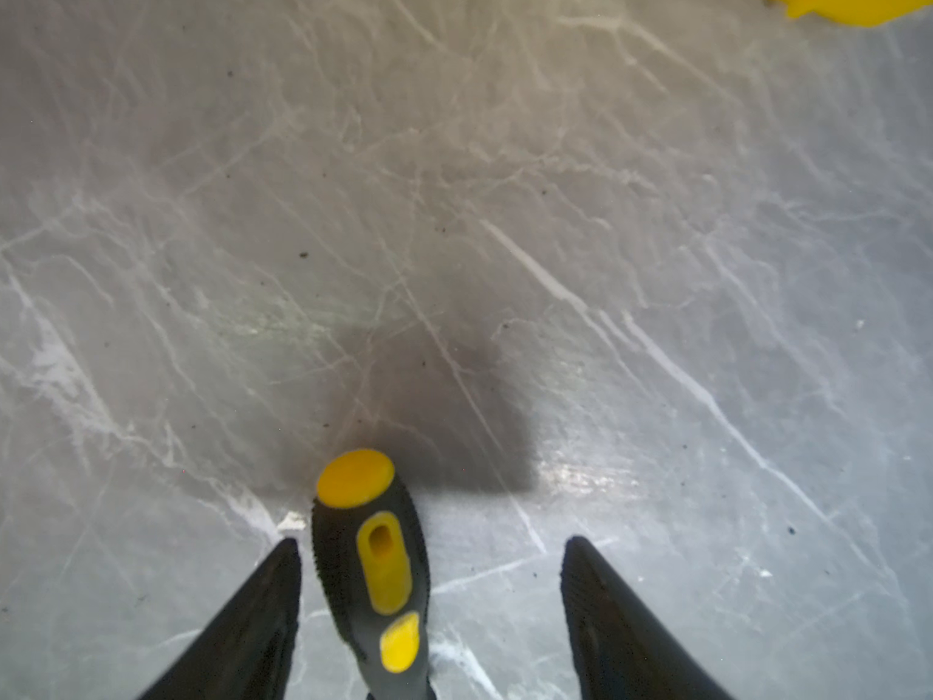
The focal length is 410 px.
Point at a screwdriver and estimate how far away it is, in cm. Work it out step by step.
Position in the image: (365, 526)
Edge pixels: (323, 585), (428, 569)
Apparent span = sqrt((428 - 323)^2 + (585 - 569)^2) = 106 px
Physical span: about 2.4 cm
Depth = focal length * physical span / apparent span = 410 * 2.4 / 106 = 9.3 cm
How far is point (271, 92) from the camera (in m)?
0.09
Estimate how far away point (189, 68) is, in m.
0.09
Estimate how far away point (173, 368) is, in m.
0.10
